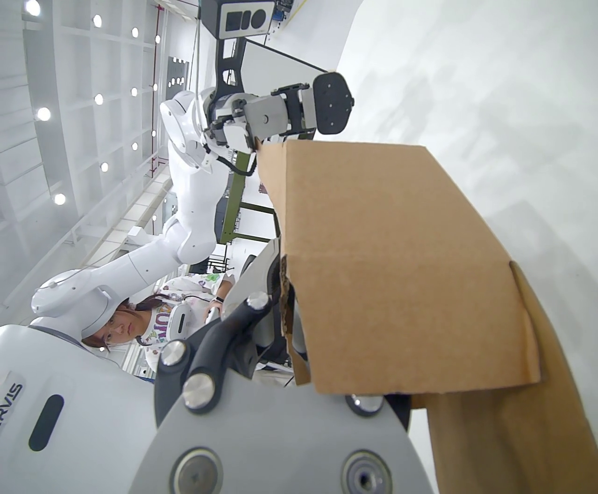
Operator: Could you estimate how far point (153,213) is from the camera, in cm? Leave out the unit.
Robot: 555.5
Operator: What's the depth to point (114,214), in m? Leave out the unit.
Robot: 5.139
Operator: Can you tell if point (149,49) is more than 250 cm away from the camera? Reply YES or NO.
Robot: YES
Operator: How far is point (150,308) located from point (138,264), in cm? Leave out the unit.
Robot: 53.9
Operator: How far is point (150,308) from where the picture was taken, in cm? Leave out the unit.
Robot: 88.5
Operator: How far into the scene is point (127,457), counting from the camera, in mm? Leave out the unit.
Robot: 283
